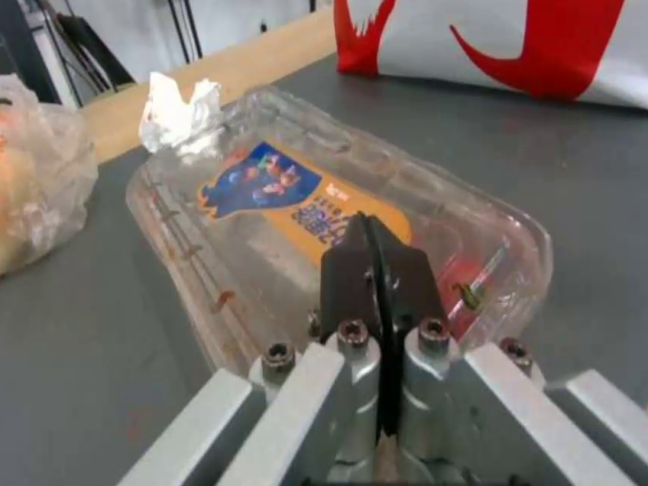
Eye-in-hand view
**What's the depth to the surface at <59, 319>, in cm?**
It's about 20.2 cm away.

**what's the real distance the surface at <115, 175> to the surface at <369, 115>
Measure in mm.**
I get 225 mm.

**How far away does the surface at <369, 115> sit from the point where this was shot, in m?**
The depth is 0.306 m.

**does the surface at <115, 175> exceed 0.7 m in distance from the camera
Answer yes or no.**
No.

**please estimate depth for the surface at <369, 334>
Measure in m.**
It's about 0.097 m away.

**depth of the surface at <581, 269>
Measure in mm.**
Around 150 mm.

